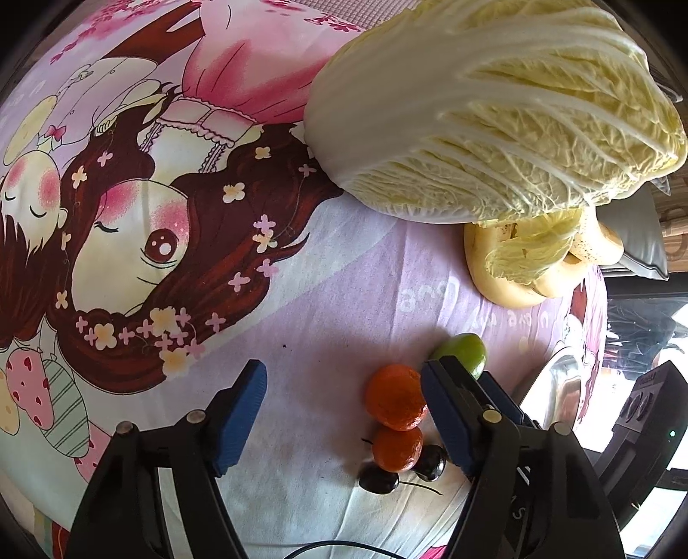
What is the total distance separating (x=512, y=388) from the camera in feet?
0.88

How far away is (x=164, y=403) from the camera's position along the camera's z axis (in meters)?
0.13

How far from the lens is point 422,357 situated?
210 mm

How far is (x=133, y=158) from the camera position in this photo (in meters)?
0.12

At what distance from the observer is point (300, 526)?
0.17m
